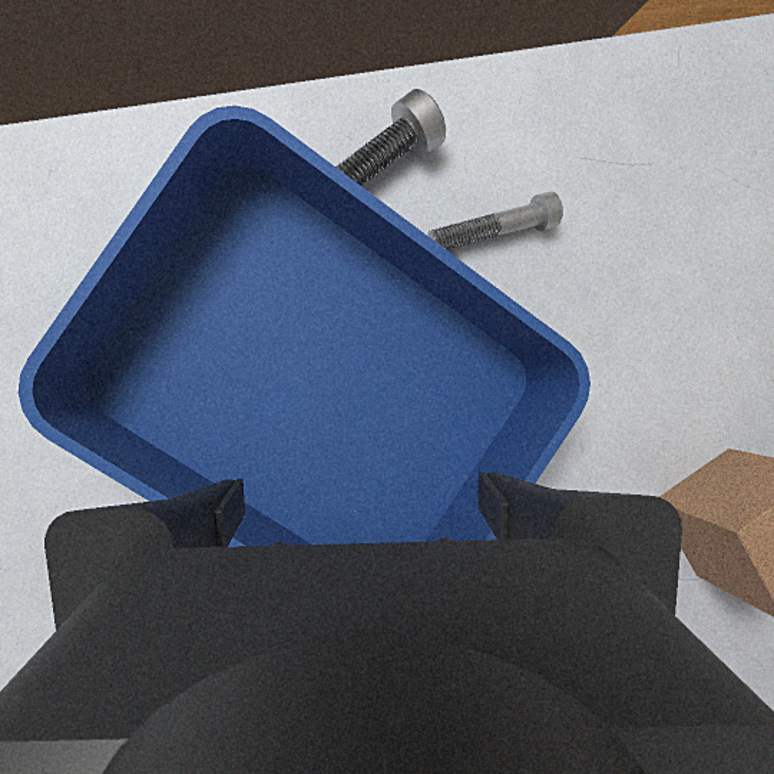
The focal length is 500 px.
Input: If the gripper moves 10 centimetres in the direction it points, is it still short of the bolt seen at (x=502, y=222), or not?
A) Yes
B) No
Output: A)
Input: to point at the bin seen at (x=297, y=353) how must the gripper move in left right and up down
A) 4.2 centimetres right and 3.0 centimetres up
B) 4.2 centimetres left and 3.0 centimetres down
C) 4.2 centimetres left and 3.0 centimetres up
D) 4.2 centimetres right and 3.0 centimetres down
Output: C)
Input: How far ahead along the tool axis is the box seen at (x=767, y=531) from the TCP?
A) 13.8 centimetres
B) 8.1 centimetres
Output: A)
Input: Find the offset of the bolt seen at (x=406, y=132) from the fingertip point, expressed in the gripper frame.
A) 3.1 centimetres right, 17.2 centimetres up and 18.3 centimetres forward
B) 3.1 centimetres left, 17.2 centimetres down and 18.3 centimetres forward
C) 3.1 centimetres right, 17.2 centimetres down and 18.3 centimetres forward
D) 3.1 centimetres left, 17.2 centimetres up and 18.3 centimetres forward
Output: A)
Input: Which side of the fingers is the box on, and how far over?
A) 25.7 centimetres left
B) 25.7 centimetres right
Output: B)
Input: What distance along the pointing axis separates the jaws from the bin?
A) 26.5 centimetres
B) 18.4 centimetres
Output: B)
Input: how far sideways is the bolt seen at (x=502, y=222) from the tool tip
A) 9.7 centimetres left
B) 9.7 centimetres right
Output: B)
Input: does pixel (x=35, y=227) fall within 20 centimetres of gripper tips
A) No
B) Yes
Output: A)
